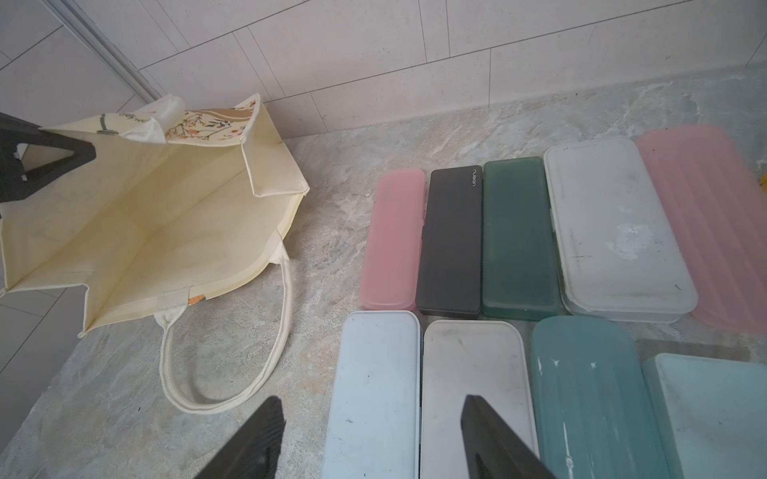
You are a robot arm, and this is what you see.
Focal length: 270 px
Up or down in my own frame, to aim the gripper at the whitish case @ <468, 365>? down
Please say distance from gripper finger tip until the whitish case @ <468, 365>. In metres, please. 0.185 m
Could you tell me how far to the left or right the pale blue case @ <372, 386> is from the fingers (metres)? left by 0.001 m
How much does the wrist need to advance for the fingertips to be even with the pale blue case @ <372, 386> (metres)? 0.123 m
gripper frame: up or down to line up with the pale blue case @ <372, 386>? down
